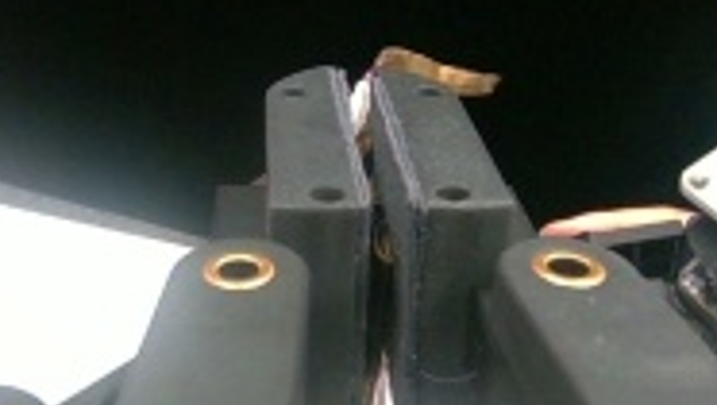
[INFO] camera-to-point [345, 395] distance: 91 millimetres
[INFO] point [572, 75]–point [271, 5] distance: 362 millimetres
[INFO] Euclidean point [32, 17]–point [414, 5]: 510 millimetres
[INFO] point [271, 5] z-depth: 1000 millimetres
[INFO] point [414, 5] z distance from camera: 967 millimetres
[INFO] point [163, 36] to point [337, 248] depth separation: 961 millimetres
[INFO] point [572, 75] depth from viewpoint: 973 millimetres
[INFO] lens-to-point [32, 17] distance: 1077 millimetres
